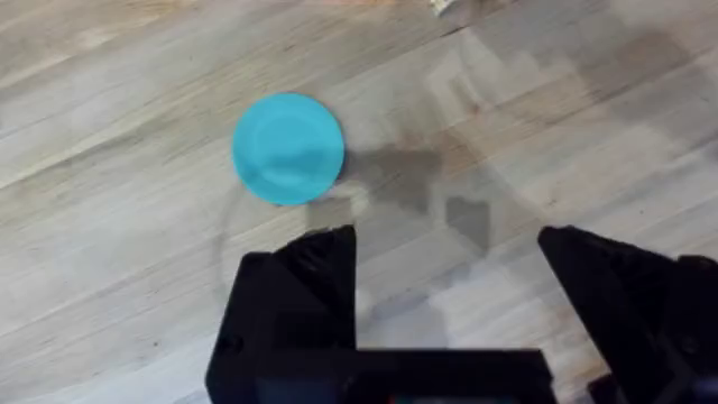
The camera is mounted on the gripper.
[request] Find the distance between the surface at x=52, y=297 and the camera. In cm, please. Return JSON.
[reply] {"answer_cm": 42.1}
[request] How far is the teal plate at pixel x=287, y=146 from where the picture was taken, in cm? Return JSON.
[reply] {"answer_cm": 42.3}
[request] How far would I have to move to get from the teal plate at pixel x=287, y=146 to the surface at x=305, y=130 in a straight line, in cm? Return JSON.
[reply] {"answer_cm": 2.5}
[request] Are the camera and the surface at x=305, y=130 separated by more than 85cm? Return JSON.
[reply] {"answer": false}
